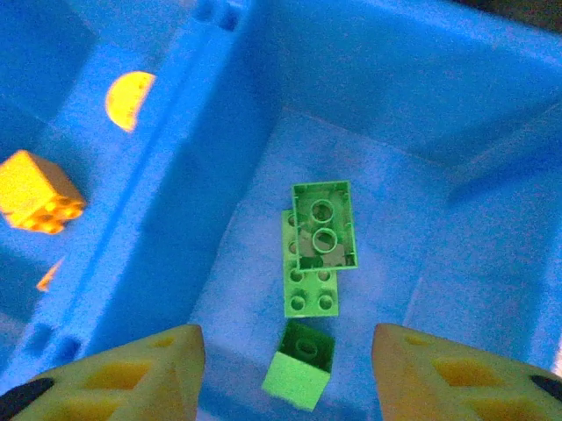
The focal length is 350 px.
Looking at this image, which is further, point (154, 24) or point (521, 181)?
point (154, 24)

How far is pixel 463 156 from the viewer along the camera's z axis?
0.202 meters

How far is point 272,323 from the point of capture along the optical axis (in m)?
0.217

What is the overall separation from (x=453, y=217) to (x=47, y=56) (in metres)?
0.278

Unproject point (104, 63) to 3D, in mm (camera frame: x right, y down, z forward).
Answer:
(-131, -111, 252)

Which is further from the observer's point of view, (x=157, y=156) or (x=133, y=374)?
(x=157, y=156)

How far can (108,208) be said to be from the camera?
0.398 ft

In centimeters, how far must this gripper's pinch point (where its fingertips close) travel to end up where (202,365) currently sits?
2.4

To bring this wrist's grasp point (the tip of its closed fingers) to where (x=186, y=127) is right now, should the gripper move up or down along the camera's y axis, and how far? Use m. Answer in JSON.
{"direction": "up", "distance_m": 0.066}

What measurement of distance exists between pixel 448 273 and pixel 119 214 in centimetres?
16.2

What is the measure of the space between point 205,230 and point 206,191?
2.9 cm

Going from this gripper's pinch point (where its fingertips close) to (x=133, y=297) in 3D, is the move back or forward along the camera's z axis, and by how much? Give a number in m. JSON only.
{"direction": "forward", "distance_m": 0.041}

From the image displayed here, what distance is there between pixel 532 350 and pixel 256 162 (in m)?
0.174

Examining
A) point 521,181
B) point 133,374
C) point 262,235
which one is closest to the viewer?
point 133,374

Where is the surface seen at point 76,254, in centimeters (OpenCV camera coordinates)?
(-7.2, 1.4, 11.9)

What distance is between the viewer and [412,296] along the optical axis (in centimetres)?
21.4

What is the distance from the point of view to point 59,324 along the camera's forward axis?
0.116m

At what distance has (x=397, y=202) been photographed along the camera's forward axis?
226mm

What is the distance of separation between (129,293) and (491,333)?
0.138 m

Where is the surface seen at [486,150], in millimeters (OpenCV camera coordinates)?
(110, -35, 185)

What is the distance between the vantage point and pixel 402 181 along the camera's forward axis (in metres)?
0.227

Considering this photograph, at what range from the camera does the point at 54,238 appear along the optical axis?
0.233 meters

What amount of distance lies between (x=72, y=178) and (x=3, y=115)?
0.054 metres

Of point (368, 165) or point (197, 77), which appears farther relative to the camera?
point (368, 165)

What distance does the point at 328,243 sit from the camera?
190 millimetres

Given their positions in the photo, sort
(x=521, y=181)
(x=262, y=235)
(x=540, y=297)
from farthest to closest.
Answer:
(x=262, y=235), (x=521, y=181), (x=540, y=297)

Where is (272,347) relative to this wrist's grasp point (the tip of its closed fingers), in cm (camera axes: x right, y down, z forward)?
(-0.7, 4.9, 12.2)
